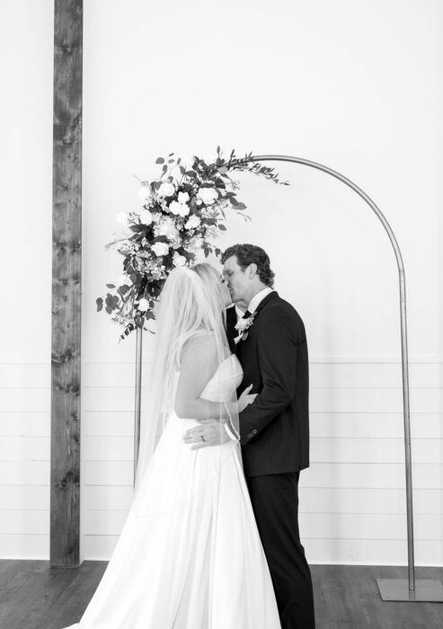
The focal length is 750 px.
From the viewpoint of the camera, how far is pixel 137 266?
384 cm

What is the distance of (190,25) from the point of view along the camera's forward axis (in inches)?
184

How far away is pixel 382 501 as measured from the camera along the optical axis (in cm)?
457

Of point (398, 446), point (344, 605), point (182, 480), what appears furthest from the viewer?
point (398, 446)

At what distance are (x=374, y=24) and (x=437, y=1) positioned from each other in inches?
15.9

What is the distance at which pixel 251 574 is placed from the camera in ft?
9.08

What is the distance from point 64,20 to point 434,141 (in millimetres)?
2404

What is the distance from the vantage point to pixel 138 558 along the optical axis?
284 cm

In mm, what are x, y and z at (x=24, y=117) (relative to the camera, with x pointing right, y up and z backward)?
(-1257, 1260, -4728)

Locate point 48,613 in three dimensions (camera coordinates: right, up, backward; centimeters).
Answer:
(-85, -147, -371)

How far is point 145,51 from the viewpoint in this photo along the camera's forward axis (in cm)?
468

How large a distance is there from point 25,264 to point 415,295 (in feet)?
7.99

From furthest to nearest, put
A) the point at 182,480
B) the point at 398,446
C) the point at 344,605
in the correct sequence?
the point at 398,446 > the point at 344,605 > the point at 182,480

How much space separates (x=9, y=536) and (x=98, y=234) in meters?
1.97

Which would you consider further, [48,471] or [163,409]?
[48,471]

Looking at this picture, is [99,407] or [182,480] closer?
[182,480]

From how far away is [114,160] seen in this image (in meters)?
4.68

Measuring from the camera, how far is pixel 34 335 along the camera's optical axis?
4720mm

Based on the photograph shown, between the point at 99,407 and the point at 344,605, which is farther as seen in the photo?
the point at 99,407

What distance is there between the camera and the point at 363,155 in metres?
4.60

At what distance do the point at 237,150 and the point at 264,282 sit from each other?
159cm

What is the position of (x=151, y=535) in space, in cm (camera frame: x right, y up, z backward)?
(-27, -83, -284)

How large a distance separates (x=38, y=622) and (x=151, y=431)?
52.7 inches
